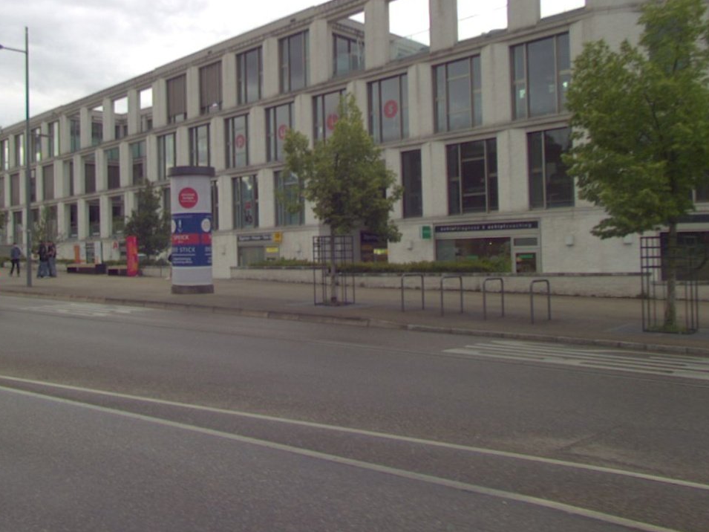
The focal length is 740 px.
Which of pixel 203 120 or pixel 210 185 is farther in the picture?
pixel 203 120

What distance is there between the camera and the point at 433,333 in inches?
611

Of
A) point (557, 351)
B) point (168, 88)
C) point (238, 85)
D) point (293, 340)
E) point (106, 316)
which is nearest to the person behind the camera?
point (557, 351)

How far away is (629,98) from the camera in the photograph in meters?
15.0

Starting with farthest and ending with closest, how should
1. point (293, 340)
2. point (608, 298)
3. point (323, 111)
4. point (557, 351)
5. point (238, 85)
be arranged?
point (238, 85)
point (323, 111)
point (608, 298)
point (293, 340)
point (557, 351)

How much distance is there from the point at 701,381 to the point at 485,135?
25.8m

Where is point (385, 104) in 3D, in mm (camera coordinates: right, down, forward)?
(1558, -8280, 39428)

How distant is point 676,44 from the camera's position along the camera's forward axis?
52.0 feet

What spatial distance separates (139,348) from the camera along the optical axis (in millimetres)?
12346

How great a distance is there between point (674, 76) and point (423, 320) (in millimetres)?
6831

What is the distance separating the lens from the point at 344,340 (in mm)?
14454

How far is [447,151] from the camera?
37.0 m

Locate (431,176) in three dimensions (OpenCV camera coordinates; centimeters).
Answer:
(367, -430, 3721)

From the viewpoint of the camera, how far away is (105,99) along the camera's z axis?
59.2m

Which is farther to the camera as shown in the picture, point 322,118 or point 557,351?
point 322,118

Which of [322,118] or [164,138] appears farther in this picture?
[164,138]

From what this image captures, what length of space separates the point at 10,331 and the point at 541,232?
24.4 metres

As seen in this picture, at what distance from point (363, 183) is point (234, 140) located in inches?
1197

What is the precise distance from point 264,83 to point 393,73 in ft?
33.7

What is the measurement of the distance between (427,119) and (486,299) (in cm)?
1677

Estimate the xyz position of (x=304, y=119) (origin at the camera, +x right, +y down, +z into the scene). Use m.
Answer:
(-2.95, -8.36, 43.14)

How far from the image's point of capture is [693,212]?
1637 cm

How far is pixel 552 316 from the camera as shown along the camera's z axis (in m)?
17.5
